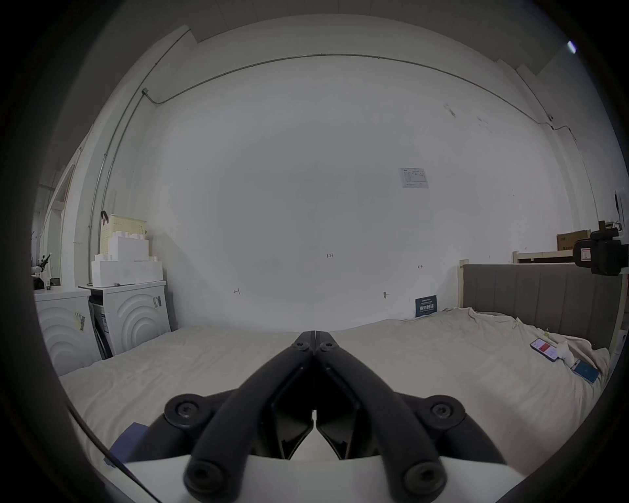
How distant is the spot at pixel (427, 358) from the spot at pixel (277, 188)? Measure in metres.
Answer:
1.261
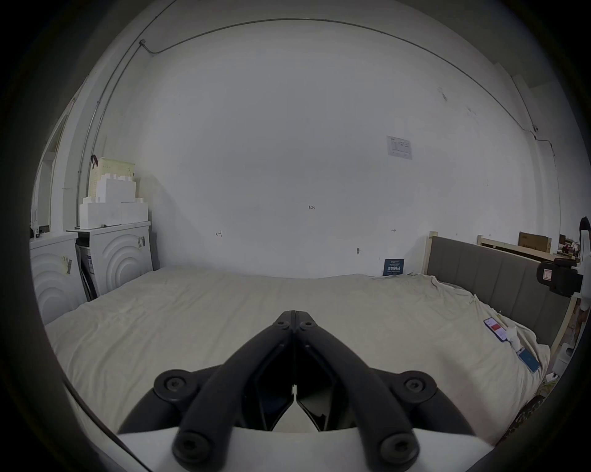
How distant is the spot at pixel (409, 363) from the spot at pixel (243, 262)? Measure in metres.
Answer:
1.102
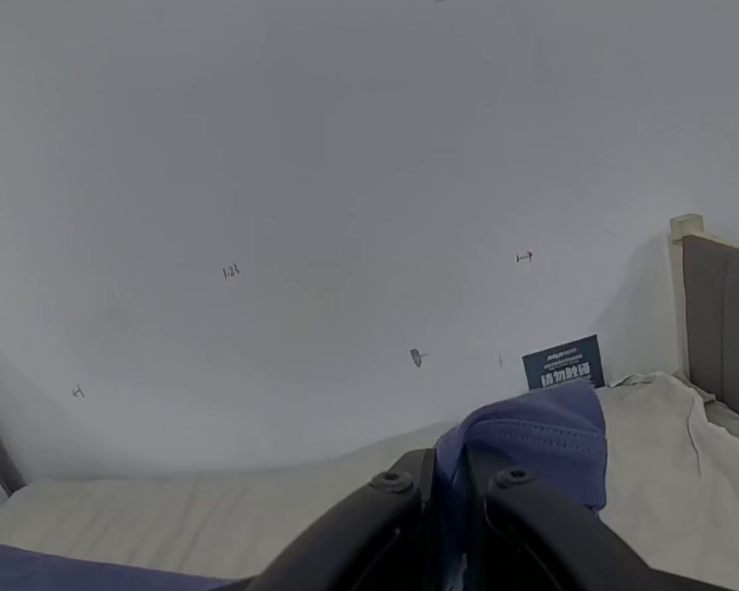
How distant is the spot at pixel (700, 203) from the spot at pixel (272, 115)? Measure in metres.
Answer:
0.947
